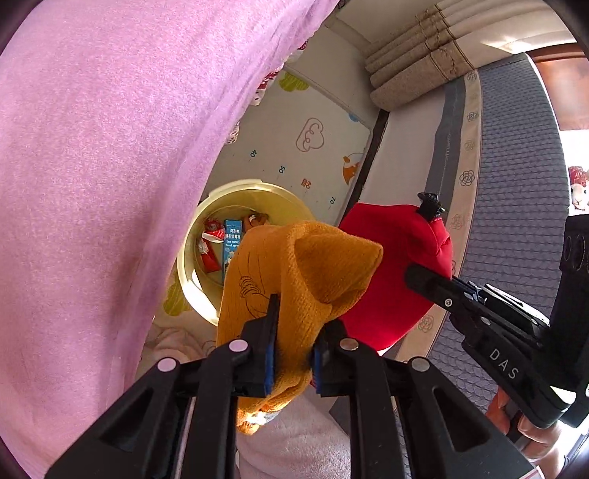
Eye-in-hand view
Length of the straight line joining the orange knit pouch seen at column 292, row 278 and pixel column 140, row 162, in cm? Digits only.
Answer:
14.5
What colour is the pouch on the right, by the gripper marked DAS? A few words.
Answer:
bright red
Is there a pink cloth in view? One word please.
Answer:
Yes
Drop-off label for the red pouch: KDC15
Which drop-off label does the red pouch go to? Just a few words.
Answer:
KDC15
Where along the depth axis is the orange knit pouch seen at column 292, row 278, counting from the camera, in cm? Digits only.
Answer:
9.3
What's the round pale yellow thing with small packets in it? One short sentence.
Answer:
It's a bowl.
